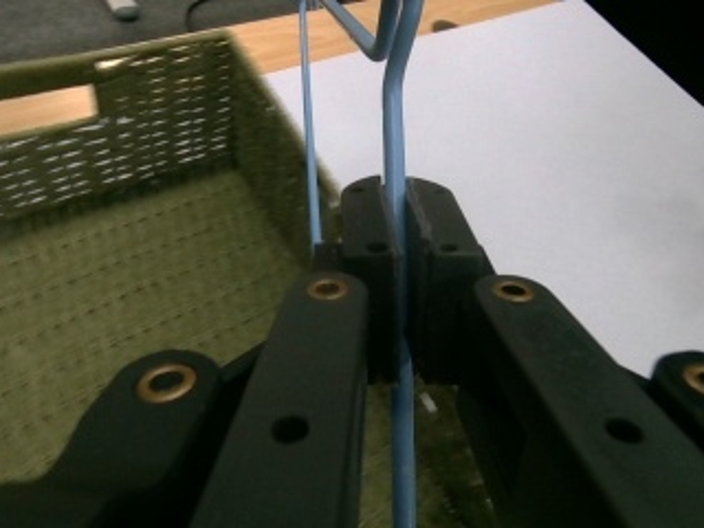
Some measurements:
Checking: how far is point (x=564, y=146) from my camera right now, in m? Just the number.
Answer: 0.509
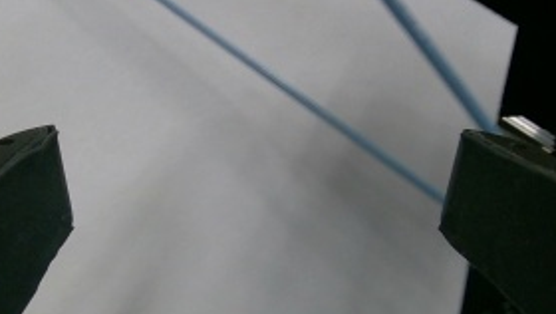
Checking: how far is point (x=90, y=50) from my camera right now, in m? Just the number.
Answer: 0.229
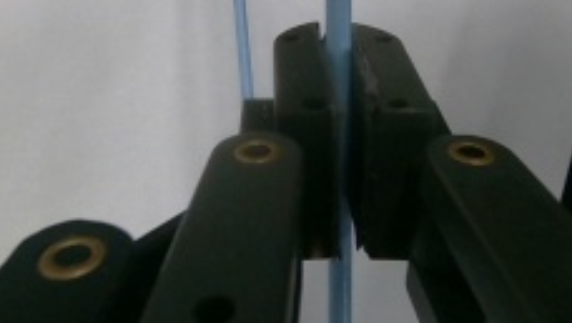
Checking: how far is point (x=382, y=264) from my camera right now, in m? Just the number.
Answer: 0.219
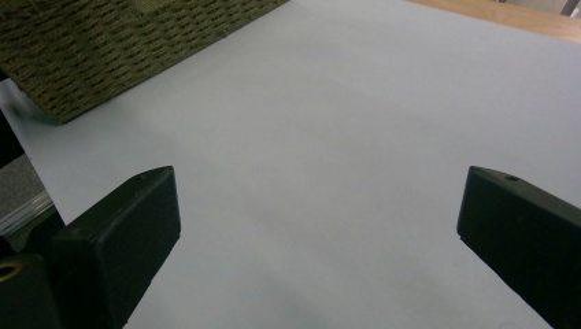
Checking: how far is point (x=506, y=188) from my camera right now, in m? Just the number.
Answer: 0.078
